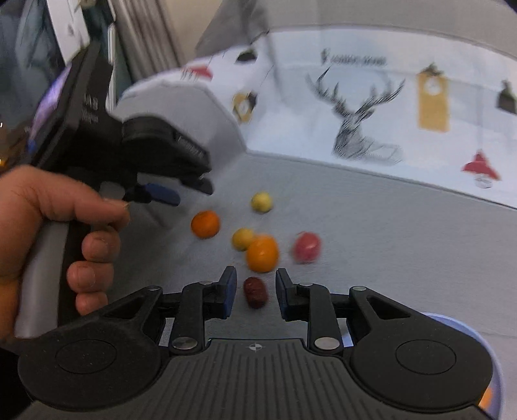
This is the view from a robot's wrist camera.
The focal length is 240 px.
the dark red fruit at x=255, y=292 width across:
23mm
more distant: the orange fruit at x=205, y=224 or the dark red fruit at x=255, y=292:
The orange fruit
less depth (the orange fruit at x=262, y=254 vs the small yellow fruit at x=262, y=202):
The orange fruit
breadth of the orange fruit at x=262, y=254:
35mm
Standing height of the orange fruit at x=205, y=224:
25mm
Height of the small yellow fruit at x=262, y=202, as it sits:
22mm
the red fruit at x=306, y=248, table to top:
23mm
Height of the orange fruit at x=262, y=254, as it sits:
26mm
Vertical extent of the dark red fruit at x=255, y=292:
16mm
